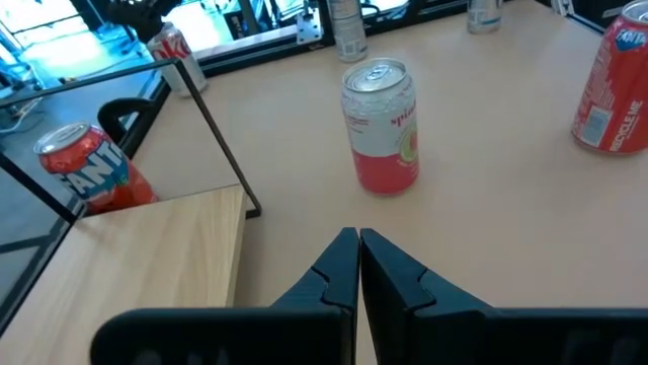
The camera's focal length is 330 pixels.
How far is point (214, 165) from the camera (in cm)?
45.6
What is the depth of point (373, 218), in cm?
32.5
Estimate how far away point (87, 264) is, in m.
0.296
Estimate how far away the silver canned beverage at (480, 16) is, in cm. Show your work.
Physical span ~ 4.9 cm
Endpoints: (468, 16), (500, 16)
Apparent span = 500 - 468 = 32 px
Depth = focal length * physical span / apparent span = 330 * 4.9 / 32 = 50.5 cm
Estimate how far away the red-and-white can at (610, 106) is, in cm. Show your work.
Physical span ~ 11.2 cm
Endpoints: (610, 26), (610, 152)
Apparent span = 152 - 26 = 126 px
Depth = focal length * physical span / apparent span = 330 * 11.2 / 126 = 29.3 cm
